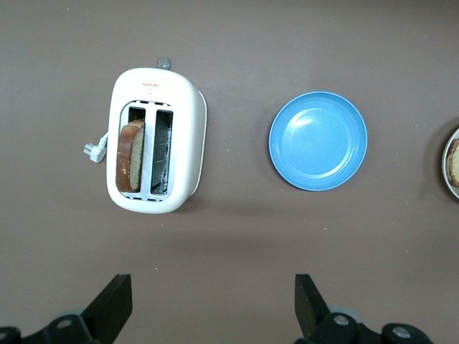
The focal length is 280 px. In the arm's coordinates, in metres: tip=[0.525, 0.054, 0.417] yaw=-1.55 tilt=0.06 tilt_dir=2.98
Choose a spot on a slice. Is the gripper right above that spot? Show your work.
Slice: pixel (130, 141)
Where the gripper would land: (229, 174)
Offset right in the picture ≈ -0.127 m
Offset up in the picture ≈ 0.077 m
Picture right, in the arm's axes = (cos(yaw), sin(yaw)) = (cos(-1.55), sin(-1.55)) = (0.021, -1.000)
Picture up, in the arm's axes = (-sin(yaw), cos(yaw)) = (1.000, 0.021)
Move = offset right · picture right + offset up · picture up = -0.127 · (0.021, -1.000) + 0.077 · (1.000, 0.021) = (0.074, 0.129) m
New position = tip + move = (0.525, 0.054) + (0.074, 0.129) = (0.599, 0.183) m
Distance to move = √(0.074² + 0.129²) = 0.149 m
Lined up (within 0.02 m)? 0.149 ≥ 0.02, so no
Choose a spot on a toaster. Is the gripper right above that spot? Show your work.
Toaster: pixel (156, 96)
Where the gripper would land: (229, 174)
Offset right in the picture ≈ -0.100 m
Offset up in the picture ≈ 0.140 m
Picture right, in the arm's axes = (cos(yaw), sin(yaw)) = (cos(-1.55), sin(-1.55)) = (0.021, -1.000)
Picture up, in the arm's axes = (-sin(yaw), cos(yaw)) = (1.000, 0.021)
Move = offset right · picture right + offset up · picture up = -0.100 · (0.021, -1.000) + 0.140 · (1.000, 0.021) = (0.138, 0.103) m
New position = tip + move = (0.525, 0.054) + (0.138, 0.103) = (0.663, 0.157) m
Distance to move = √(0.138² + 0.103²) = 0.172 m
Lined up (within 0.02 m)? 0.172 ≥ 0.02, so no
